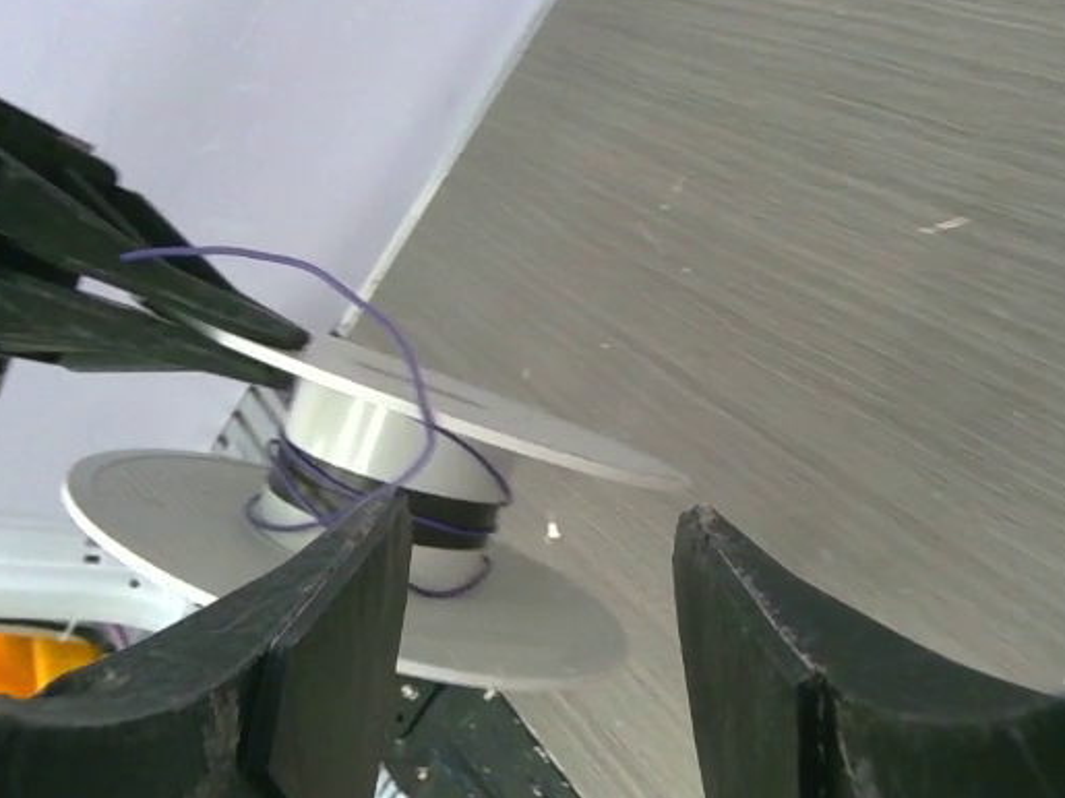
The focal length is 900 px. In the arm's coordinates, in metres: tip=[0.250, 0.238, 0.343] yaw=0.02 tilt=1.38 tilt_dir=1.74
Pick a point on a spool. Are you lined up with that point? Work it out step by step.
Spool: at (520, 633)
Where the gripper would land if lowered vertically: (1008, 717)
Offset right in the picture ≈ -0.089 m
Offset up in the picture ≈ 0.010 m
Picture right, in the arm's axes = (cos(yaw), sin(yaw)) = (cos(0.02), sin(0.02)) = (1.000, 0.020)
Picture up, in the arm's axes = (-sin(yaw), cos(yaw)) = (-0.020, 1.000)
Move = offset right · picture right + offset up · picture up = -0.089 · (1.000, 0.020) + 0.010 · (-0.020, 1.000) = (-0.089, 0.008) m
Target = tip + move = (0.250, 0.238) + (-0.089, 0.008) = (0.161, 0.246) m
Distance to move = √((-0.089)² + 0.008²) = 0.089 m
Lined up (within 0.02 m)? 0.089 ≥ 0.02, so no
